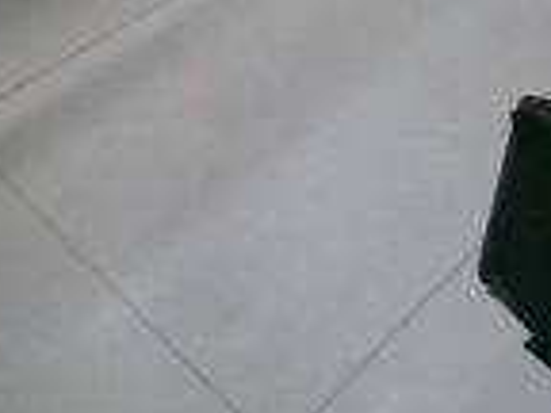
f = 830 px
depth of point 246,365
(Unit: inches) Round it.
6 in
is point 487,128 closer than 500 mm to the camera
yep
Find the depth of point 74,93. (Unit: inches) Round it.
7 in
